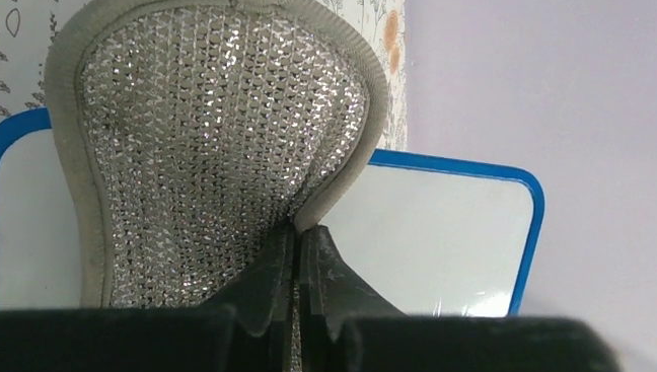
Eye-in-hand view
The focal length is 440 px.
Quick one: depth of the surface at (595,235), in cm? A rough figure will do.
Close to 62 centimetres.
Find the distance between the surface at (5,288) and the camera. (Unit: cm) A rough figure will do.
13 centimetres from the camera.
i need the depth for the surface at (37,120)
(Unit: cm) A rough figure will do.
12 centimetres or so.
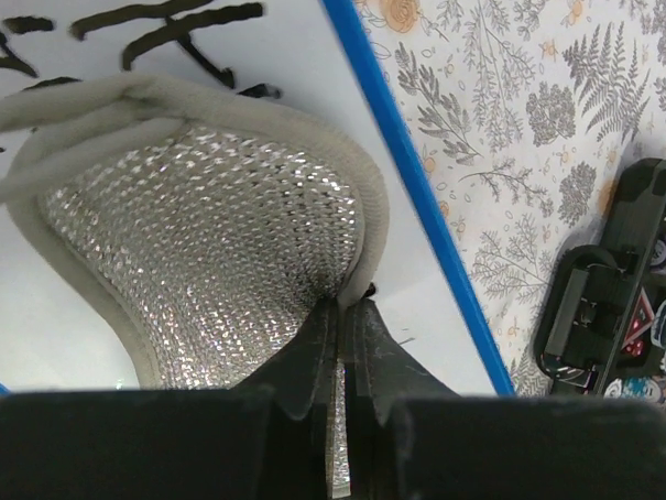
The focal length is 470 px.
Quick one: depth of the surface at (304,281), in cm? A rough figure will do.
Close to 14 centimetres.
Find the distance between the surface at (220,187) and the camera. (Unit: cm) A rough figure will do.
13 centimetres from the camera.
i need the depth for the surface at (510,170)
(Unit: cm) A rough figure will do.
38 centimetres or so.
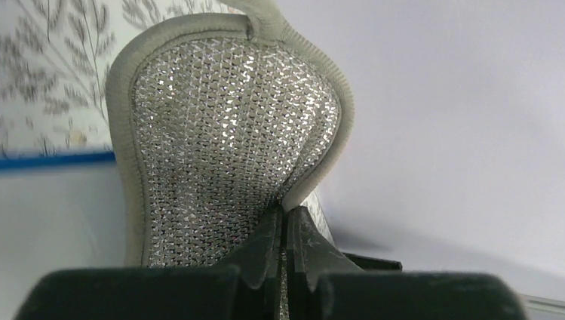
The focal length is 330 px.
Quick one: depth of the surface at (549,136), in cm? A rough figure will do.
Close to 43 centimetres.
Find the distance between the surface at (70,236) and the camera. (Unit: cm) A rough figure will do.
22 centimetres from the camera.
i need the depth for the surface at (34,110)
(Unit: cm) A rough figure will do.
20 centimetres or so.
